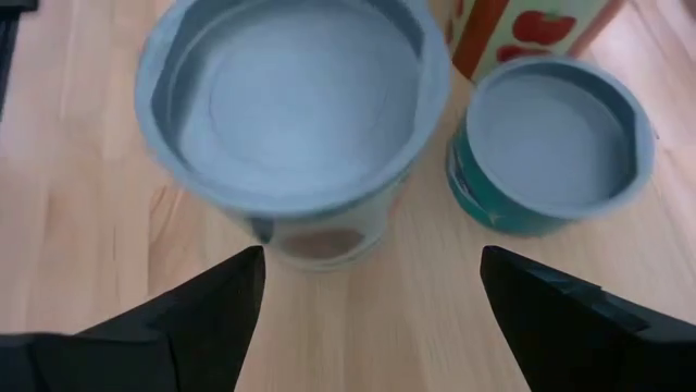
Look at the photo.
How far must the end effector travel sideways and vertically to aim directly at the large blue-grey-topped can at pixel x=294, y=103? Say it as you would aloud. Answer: left two centimetres, up five centimetres
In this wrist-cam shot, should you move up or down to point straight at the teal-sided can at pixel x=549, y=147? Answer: up
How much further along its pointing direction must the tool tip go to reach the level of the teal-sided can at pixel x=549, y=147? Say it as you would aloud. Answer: three centimetres
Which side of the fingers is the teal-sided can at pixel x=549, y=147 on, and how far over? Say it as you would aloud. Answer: right six centimetres
